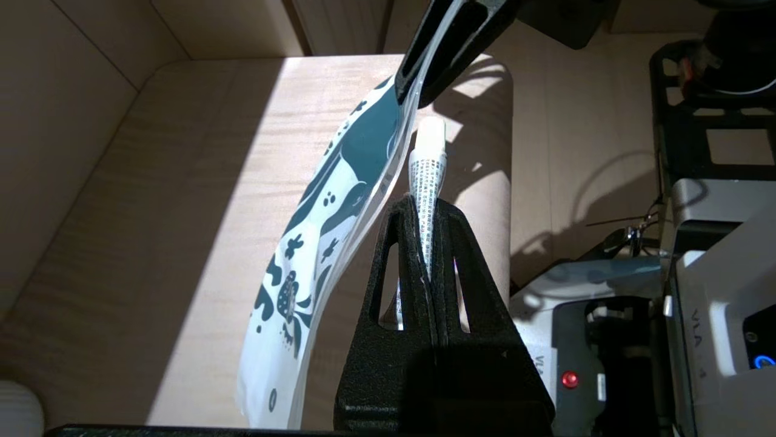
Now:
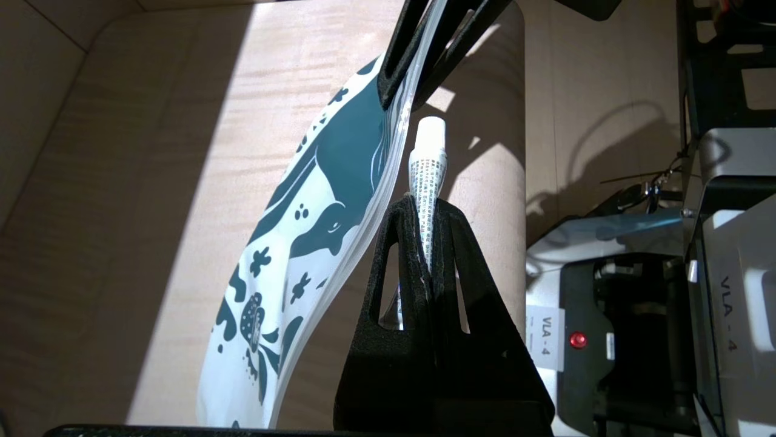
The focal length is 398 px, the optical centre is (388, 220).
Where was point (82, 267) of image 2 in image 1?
[122, 271]
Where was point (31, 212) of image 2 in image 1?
[80, 222]
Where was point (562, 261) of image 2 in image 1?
[554, 299]
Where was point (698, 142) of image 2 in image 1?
[670, 190]
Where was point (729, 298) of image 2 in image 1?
[698, 330]
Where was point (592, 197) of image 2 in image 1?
[585, 244]
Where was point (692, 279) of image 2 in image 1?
[668, 313]
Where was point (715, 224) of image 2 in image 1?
[686, 263]
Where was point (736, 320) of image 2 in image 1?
[705, 349]
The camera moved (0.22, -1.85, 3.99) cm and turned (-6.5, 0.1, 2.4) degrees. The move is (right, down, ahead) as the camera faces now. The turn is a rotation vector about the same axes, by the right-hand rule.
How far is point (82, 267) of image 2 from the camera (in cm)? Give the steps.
Match in image 1: (122, 271)
Lens distortion: small
Without the rotation = (122, 271) rotated by (6.5, -0.1, -2.4) degrees = (125, 237)
Disparity in x = 125 - 82 = 43 px
Pixels from centre = 125 - 388 = -263 px
Depth = (focal length · move right - pixels from centre · move ahead) / disparity = (398 · 0.22 - (-263) · 3.99) / 43 = (87.56 - (-1049.37)) / 43 = 1136.93 / 43 = 26.4 cm
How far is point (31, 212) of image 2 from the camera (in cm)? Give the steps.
Match in image 1: (80, 222)
Lens distortion: small
Without the rotation = (80, 222) rotated by (6.5, -0.1, -2.4) degrees = (77, 190)
Disparity in x = 77 - 31 = 46 px
Pixels from centre = 77 - 388 = -311 px
Depth = (focal length · move right - pixels from centre · move ahead) / disparity = (398 · 0.22 - (-311) · 3.99) / 46 = (87.56 - (-1240.89)) / 46 = 1328.45 / 46 = 28.9 cm
